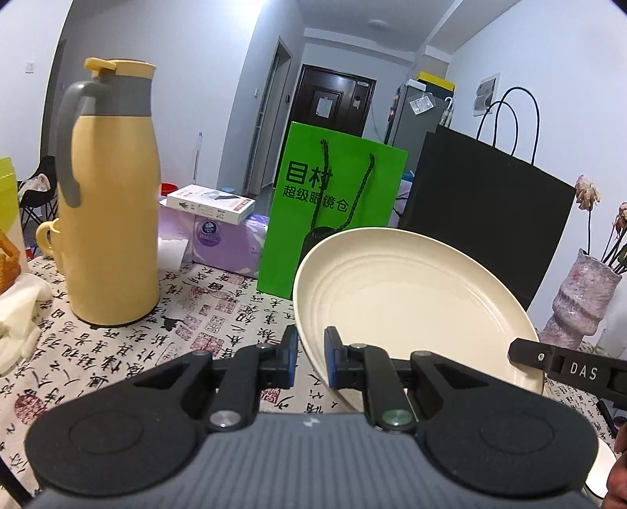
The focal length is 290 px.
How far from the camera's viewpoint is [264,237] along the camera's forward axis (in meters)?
0.474

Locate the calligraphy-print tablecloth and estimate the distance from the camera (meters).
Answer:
[219,310], 0.397 meters

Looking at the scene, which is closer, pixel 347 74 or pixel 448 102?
pixel 448 102

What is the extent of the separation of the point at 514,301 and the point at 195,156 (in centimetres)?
281.1

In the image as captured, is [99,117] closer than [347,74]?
Yes

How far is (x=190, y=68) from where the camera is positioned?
2.190 metres

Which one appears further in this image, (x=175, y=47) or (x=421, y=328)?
(x=175, y=47)

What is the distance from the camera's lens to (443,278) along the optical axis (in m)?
0.239

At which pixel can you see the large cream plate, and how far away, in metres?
[412, 298], 0.220 metres

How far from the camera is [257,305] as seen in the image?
441 mm

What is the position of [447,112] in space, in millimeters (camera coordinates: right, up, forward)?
(1364, 1459, 2518)

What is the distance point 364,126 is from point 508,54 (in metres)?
3.082

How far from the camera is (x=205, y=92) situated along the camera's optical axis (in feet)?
7.476

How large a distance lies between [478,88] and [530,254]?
7.364ft

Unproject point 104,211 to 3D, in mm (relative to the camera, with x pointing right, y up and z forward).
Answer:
(-218, 46, 248)

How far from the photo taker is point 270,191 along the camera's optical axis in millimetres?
4350

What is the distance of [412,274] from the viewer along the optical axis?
236 millimetres

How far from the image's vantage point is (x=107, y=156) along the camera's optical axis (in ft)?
0.760

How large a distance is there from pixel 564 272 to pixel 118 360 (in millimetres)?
1305
